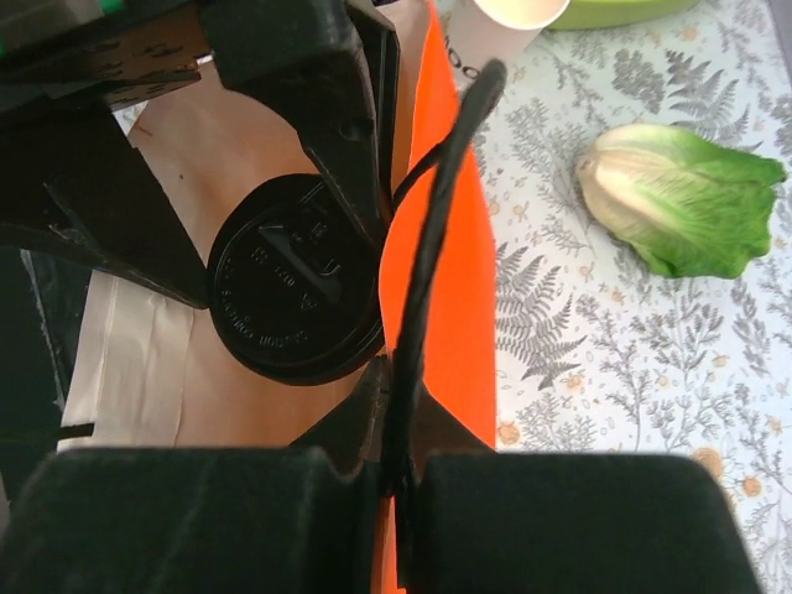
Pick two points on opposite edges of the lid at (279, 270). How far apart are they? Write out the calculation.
Physical size ≈ 8.3 cm
Edges: (235, 210), (352, 370)
Size in the image = sqrt((352 - 235)^2 + (370 - 210)^2) = 198 px
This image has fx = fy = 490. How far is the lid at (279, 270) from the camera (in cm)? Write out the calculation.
Depth = focal length * physical size / size in the image = 490 * 8.3 / 198 = 20.5 cm
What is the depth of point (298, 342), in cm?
18.5
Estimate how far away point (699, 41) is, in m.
0.517
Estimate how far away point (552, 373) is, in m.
0.460
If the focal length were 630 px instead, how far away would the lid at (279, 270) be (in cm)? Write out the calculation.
Depth = focal length * physical size / size in the image = 630 * 8.3 / 198 = 26.4 cm
